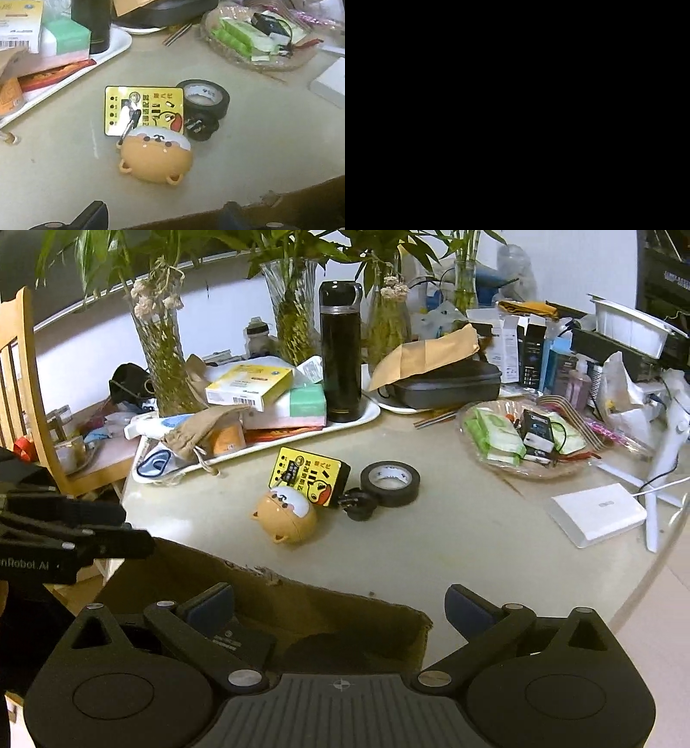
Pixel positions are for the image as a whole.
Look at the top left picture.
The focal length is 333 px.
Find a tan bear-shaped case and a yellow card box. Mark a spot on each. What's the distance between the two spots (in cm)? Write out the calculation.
Tan bear-shaped case: pixel (156, 158), depth: about 30.3 cm
Yellow card box: pixel (142, 109), depth: about 35.3 cm
Offset across the image: about 5.1 cm
Depth offset = 35.3 - 30.3 = 5.0 cm
Straight-line distance = sqrt(offset across the image^2 + depth offset^2) = sqrt(5.1^2 + 5.0^2) = 7.1 cm
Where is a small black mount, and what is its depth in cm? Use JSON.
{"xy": [200, 126], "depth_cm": 37.4}
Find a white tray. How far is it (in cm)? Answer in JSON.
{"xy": [97, 63], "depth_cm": 45.8}
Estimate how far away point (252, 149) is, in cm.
38.5
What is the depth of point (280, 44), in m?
0.58
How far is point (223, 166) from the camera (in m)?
0.36
